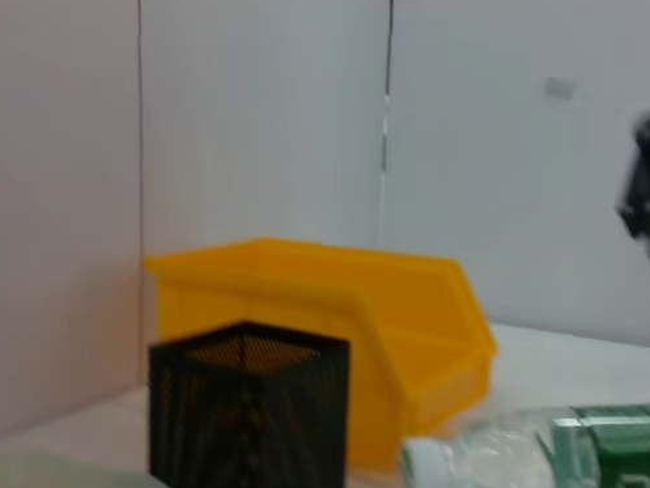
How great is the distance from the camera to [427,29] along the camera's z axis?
3.050ft

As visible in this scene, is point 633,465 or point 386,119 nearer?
point 633,465

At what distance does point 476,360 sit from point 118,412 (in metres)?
0.270

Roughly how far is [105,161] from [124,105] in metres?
0.046

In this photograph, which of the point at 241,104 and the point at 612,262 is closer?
the point at 241,104

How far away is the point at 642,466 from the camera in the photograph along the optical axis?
1.422 ft

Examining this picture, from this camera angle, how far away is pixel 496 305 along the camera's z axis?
0.922 m

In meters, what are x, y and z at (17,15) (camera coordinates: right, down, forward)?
(-0.198, -0.148, 0.521)

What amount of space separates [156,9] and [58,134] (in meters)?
0.136

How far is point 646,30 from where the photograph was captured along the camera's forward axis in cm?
81.8

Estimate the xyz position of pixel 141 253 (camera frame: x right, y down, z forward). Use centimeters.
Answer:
(-14.7, 0.7, 64.0)

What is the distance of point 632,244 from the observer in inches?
33.28

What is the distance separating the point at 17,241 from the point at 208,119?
8.36 inches

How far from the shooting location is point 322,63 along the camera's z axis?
83.4cm

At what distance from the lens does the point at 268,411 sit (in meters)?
0.346

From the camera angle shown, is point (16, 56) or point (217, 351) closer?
point (217, 351)

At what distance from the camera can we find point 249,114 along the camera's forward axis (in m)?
0.737

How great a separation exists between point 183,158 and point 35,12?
174mm

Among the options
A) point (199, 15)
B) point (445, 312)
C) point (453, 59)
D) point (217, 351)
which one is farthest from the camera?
point (453, 59)

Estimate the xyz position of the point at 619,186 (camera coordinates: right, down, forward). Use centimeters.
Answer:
(30.7, -6.0, 84.5)

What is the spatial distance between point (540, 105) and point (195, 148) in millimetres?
402

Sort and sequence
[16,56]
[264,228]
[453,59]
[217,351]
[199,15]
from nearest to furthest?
[217,351], [16,56], [199,15], [264,228], [453,59]

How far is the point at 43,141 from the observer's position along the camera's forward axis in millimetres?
548
